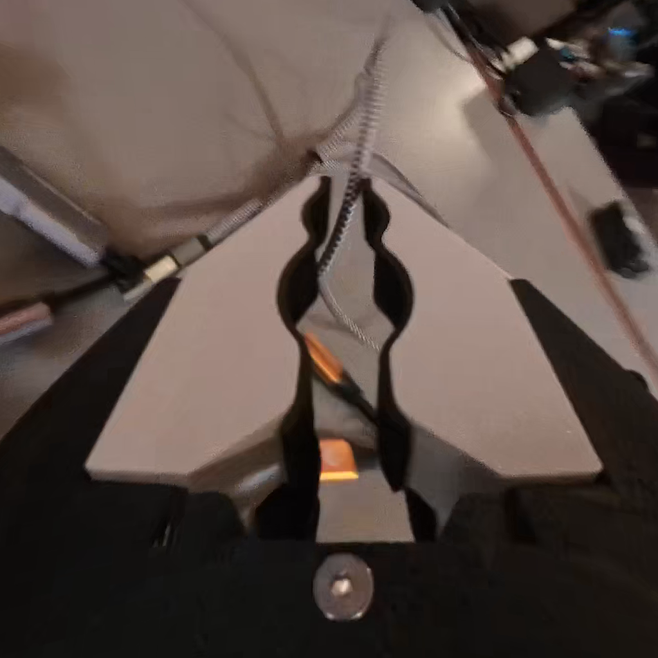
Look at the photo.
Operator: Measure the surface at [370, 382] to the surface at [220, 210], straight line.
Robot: I get 0.092 m.
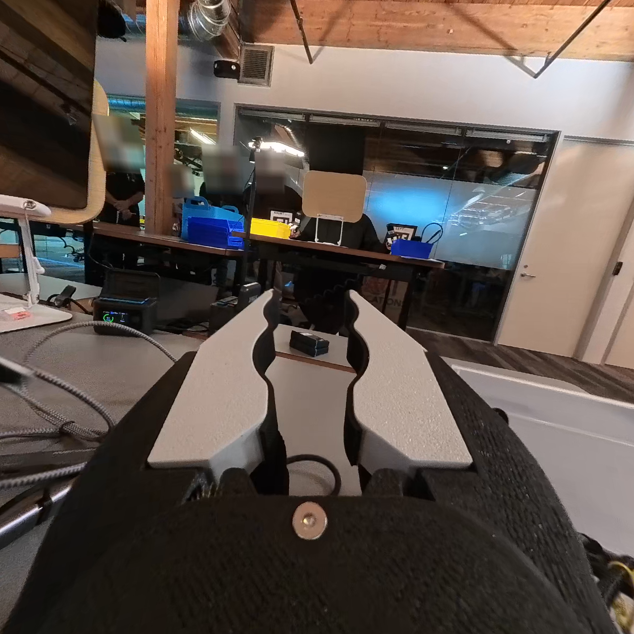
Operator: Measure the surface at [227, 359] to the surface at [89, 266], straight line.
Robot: I get 2.440 m.
